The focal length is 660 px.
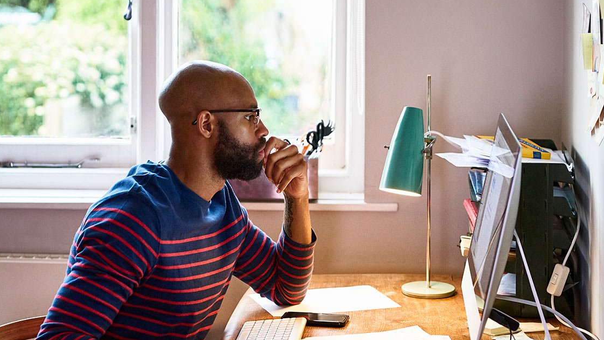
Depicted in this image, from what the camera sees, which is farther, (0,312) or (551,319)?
(0,312)

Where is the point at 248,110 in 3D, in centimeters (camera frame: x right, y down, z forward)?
(-12, -13, 151)

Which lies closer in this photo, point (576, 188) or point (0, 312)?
point (576, 188)

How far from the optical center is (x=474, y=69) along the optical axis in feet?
6.64

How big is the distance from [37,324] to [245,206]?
28.8 inches

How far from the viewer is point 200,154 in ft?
4.89

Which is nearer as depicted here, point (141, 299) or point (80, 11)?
point (141, 299)

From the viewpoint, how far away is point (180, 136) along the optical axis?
4.92ft

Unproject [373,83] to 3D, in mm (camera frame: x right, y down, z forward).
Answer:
(221, -267, 2054)

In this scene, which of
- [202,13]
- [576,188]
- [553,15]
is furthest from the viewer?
[202,13]

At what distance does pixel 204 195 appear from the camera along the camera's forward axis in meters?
1.51

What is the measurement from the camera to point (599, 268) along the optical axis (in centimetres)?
134

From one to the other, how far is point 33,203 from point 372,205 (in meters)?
1.09

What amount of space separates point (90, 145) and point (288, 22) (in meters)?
0.84

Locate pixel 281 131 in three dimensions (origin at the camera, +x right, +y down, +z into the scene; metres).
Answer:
(-0.07, -0.14, 2.36)

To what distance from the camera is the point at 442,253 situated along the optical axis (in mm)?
2056

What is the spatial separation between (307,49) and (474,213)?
942 mm

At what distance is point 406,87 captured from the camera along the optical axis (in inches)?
80.7

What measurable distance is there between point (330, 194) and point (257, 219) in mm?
287

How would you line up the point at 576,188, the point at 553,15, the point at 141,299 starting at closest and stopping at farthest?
the point at 141,299 → the point at 576,188 → the point at 553,15

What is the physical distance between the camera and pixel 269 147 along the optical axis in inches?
63.5

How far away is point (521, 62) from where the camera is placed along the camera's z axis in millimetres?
2003

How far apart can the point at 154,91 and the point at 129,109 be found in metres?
0.15
